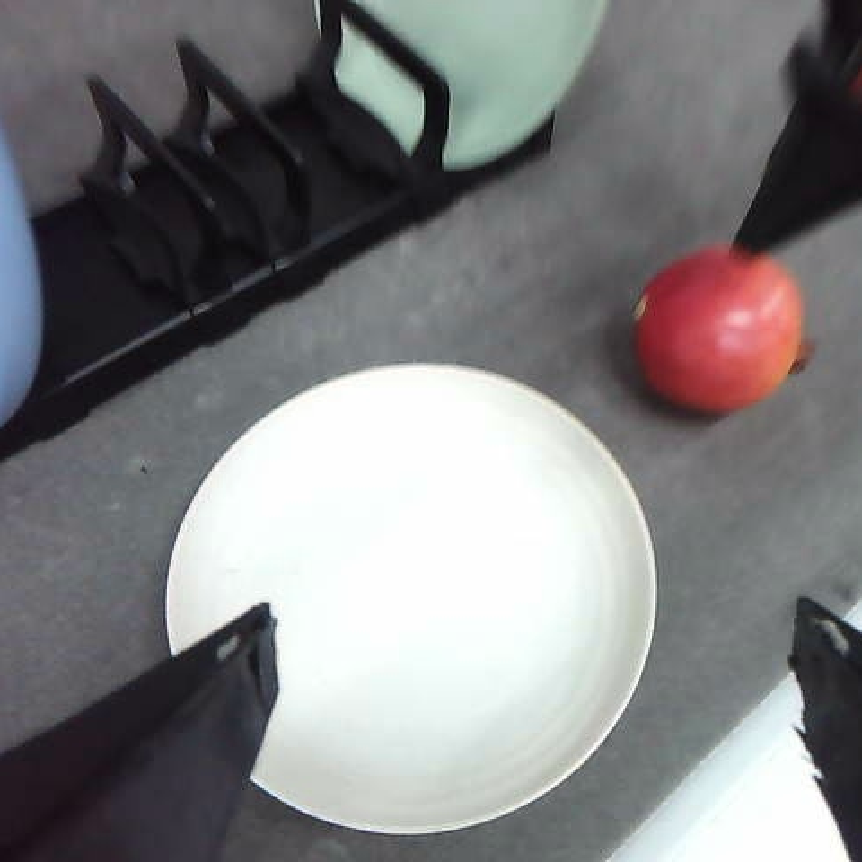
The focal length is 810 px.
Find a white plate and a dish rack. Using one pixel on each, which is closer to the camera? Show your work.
White plate: pixel (439, 534), depth ≈ 38.1 cm
Dish rack: pixel (128, 250), depth ≈ 42.6 cm
Depths: 38.1 < 42.6
Answer: white plate
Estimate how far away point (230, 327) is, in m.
0.423
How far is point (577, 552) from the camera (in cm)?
38.0
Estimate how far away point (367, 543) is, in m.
0.374
